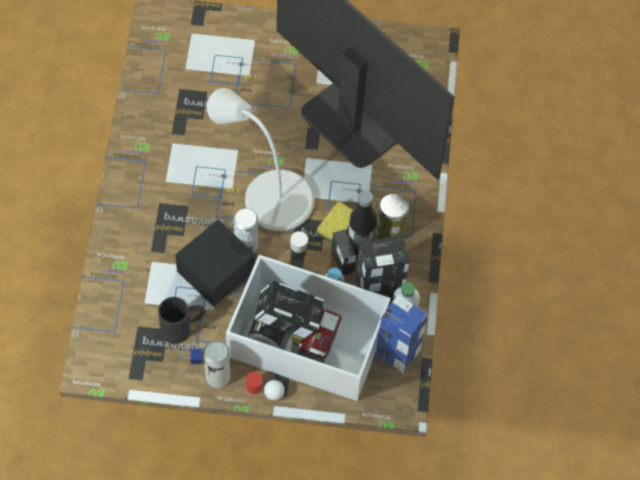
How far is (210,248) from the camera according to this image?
376.4 centimetres

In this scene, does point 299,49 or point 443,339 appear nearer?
point 299,49

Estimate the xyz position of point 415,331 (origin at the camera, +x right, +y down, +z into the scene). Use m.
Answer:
(0.199, 0.191, 3.582)

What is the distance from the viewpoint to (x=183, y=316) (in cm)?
375.3

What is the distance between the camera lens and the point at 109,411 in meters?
4.45

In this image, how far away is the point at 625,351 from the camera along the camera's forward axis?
457.5 centimetres

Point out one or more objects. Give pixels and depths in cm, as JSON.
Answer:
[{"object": "box", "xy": [215, 262], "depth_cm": 374.8}, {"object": "cap", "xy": [299, 242], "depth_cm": 384.1}]

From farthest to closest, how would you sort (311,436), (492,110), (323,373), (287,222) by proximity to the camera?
1. (492,110)
2. (311,436)
3. (287,222)
4. (323,373)

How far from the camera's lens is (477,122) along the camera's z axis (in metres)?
4.91

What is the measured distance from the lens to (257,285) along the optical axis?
12.447ft

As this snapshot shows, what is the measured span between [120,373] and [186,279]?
26.3 centimetres

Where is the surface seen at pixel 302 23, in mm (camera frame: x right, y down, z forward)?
(-40, -494, 3914)

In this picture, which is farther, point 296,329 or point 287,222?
point 287,222

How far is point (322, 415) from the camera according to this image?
367.5cm

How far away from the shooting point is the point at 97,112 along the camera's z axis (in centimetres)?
488.1

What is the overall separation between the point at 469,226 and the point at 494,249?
9.7cm

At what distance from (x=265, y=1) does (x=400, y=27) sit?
3.296 feet

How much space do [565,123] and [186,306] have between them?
5.410 ft
